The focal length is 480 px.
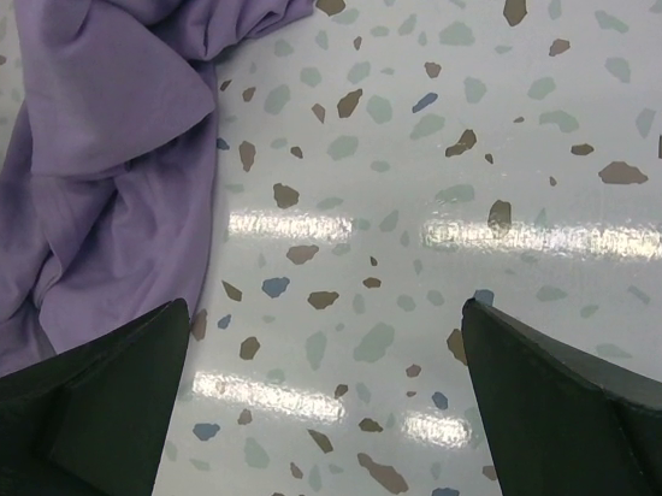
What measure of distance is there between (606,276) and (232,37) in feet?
0.853

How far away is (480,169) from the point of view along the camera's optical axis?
0.850 ft

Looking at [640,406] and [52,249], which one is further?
[52,249]

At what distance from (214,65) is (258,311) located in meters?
0.172

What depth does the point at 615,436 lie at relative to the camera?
0.231 feet

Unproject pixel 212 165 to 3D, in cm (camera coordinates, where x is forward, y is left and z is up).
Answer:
(31.2, 7.8, 5.4)

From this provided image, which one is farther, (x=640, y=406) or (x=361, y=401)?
(x=361, y=401)

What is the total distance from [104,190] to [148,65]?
89 mm

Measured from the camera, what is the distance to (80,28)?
0.236 meters

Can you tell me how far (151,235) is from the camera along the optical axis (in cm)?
31.5

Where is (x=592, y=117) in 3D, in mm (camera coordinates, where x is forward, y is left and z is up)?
(243, -135, 67)

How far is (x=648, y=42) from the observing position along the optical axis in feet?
0.783

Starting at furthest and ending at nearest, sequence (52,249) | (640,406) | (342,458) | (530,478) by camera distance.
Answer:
(52,249)
(342,458)
(530,478)
(640,406)

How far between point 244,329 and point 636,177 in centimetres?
23.0

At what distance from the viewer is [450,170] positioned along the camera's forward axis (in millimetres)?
264

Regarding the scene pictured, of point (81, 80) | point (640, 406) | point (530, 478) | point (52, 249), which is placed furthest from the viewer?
point (52, 249)

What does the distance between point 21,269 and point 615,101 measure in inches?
14.23

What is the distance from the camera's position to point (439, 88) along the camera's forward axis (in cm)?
27.2

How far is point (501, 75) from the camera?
0.857 ft

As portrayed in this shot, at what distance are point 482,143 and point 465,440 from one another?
159 mm

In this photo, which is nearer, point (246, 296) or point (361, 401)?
point (361, 401)

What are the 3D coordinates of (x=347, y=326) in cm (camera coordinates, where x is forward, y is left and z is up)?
(27.4, -0.9, -4.6)

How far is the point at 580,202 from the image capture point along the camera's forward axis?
0.788ft
